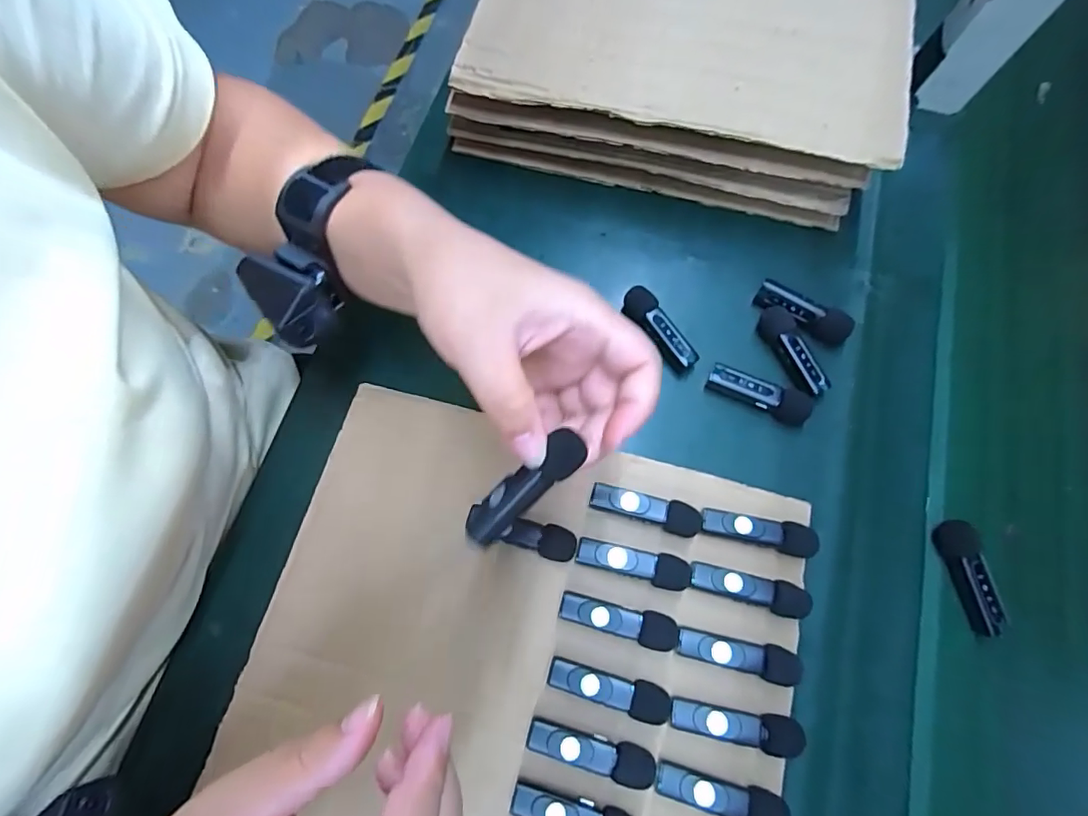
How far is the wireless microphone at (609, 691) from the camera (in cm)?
27.6
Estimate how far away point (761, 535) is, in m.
0.294
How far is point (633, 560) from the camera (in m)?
0.288
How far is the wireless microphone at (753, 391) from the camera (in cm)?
33.4
